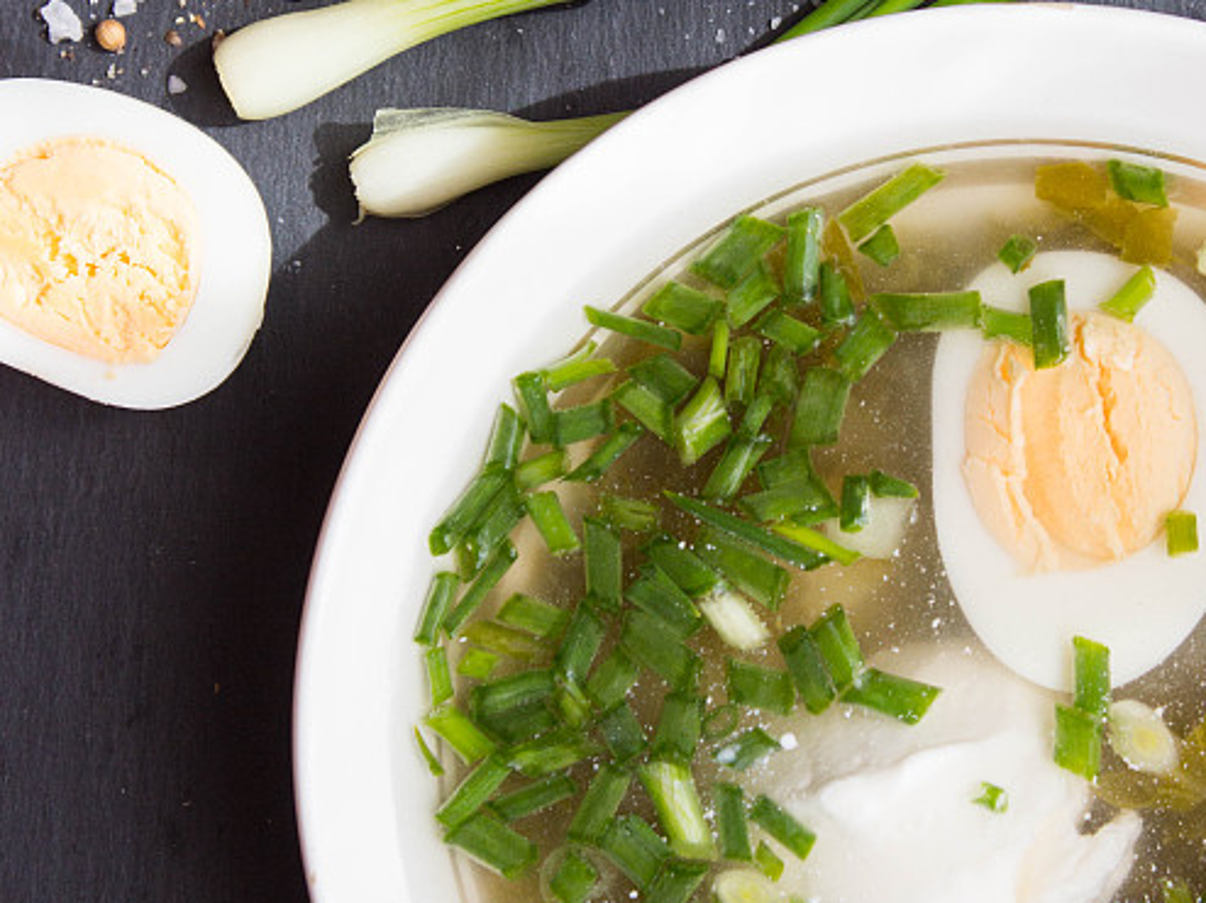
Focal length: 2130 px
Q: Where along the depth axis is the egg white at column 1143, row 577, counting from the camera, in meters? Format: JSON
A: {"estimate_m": 0.284}
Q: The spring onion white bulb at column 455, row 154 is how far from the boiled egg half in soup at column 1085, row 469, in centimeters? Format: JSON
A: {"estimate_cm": 9.7}
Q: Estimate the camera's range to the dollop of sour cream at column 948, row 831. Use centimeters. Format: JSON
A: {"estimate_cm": 28.1}
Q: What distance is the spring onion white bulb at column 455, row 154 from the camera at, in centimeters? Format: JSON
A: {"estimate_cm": 30.0}
